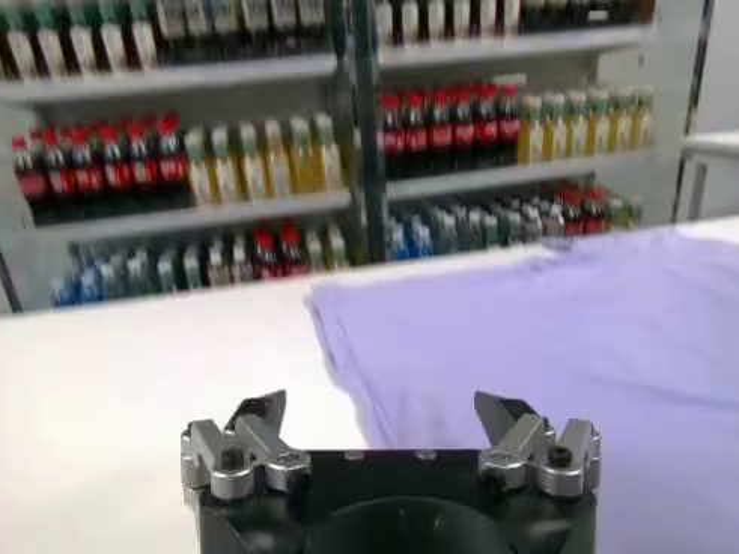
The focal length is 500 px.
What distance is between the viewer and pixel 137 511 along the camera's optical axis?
31.8 cm

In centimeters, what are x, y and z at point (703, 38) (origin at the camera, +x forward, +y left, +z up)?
(140.4, -91.7, 65.5)

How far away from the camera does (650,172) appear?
5.447 feet

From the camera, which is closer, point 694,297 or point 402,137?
point 694,297

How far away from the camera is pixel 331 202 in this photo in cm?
140.9

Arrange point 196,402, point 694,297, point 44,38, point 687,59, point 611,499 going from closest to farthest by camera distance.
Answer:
point 611,499 → point 196,402 → point 694,297 → point 44,38 → point 687,59

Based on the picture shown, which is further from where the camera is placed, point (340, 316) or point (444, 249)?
point (444, 249)

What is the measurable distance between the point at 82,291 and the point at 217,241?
41.4 centimetres

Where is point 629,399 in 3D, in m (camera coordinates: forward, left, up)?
(0.392, -0.203, -0.096)

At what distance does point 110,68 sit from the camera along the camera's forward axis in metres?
1.25

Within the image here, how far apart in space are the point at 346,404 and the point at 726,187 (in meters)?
2.74

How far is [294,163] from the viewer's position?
4.567ft

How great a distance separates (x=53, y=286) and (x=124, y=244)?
0.26 metres

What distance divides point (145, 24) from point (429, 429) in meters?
1.27

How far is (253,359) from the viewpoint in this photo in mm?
483

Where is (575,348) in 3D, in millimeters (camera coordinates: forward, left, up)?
(465, -190, -66)

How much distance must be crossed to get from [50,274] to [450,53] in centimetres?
129.5

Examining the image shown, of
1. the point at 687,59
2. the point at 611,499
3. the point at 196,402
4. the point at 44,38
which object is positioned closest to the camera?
the point at 611,499

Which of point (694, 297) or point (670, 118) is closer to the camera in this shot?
point (694, 297)

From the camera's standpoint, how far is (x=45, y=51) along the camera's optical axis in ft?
3.87

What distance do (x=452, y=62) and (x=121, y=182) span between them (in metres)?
1.08

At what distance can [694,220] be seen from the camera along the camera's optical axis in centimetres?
147.6

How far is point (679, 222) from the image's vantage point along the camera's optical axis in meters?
1.50
